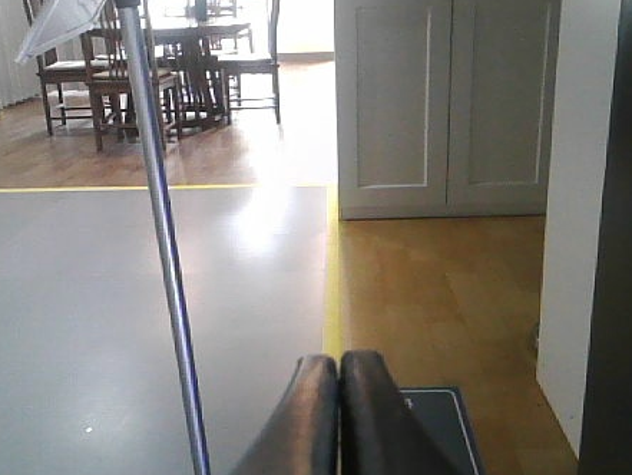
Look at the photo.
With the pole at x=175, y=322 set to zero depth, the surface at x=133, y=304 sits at 1.36 m.
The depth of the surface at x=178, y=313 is 0.90 m.
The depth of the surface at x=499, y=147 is 2.80 m.
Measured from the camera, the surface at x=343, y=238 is 2.72 m away.
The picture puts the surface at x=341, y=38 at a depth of 2.64 m.
